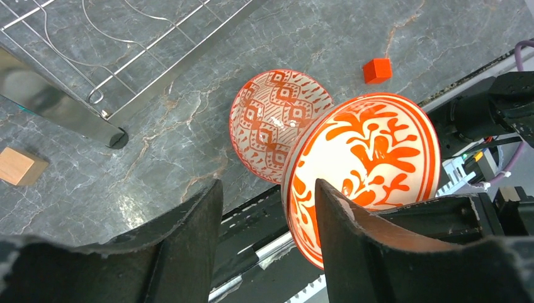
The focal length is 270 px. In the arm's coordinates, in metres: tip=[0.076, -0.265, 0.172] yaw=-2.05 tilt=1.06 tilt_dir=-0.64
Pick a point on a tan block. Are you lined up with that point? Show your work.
Tan block: at (22, 166)
Where the gripper would land if lowered vertically: (229, 190)
Error right in the picture ≈ -0.184 m
Error up in the picture ≈ 0.020 m
Picture right, in the arm's axes = (cos(yaw), sin(yaw)) = (cos(-2.05), sin(-2.05)) = (-0.461, -0.887)
Picture up, in the arm's axes = (-sin(yaw), cos(yaw)) = (0.887, -0.461)
Move = error right × picture right + error up × picture up = -0.184 × (-0.461, -0.887) + 0.020 × (0.887, -0.461) = (0.103, 0.154) m
New position = tip + move = (0.076, -0.265) + (0.103, 0.154) = (0.179, -0.111) m
Distance to move = √(0.103² + 0.154²) = 0.185 m
Lined up (within 0.02 m)? 0.185 ≥ 0.02, so no
